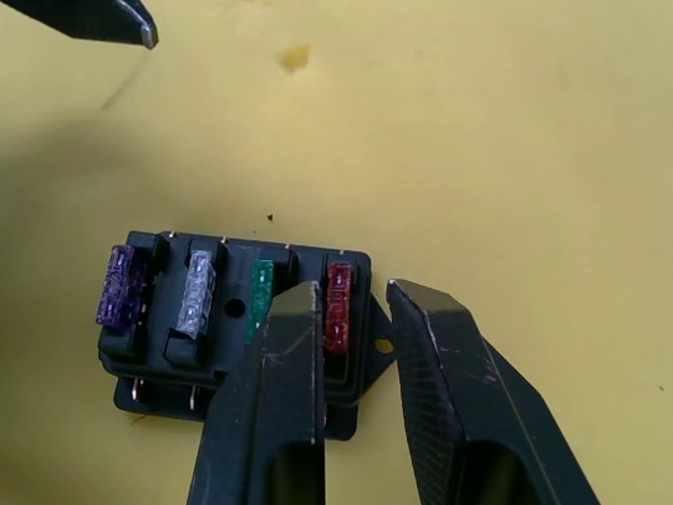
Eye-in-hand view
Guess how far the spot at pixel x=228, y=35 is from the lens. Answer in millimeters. 178 mm
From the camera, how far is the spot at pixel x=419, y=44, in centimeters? 17.5 cm
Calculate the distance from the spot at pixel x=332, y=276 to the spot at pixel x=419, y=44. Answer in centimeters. 9.9 cm
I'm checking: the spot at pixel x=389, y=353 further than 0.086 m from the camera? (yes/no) yes
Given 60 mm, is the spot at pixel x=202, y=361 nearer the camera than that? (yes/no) no
